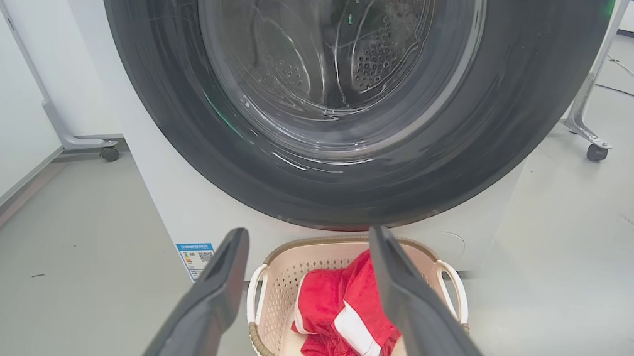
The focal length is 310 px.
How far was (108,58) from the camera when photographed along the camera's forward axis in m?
0.375

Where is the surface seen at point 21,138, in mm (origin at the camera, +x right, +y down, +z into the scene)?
(-890, -123, 871)

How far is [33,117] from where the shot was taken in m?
0.922

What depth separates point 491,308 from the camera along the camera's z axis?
60.5cm

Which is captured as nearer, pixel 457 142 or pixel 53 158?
pixel 457 142

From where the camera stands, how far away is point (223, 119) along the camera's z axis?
394 mm

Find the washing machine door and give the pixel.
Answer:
[165, 86]

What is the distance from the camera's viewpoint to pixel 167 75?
0.358m

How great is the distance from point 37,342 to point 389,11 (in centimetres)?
68.1

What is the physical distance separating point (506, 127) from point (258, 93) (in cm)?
30.4

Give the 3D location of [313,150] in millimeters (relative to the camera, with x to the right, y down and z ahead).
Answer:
(-5, -36, 418)

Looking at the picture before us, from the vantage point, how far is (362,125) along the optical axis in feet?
1.420

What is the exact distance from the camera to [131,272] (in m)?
0.546

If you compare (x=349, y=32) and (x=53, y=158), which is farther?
(x=53, y=158)

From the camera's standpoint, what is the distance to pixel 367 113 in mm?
433

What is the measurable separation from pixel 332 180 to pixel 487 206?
259mm

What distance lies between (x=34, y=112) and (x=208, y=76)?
3.082ft

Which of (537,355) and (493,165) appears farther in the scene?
(537,355)
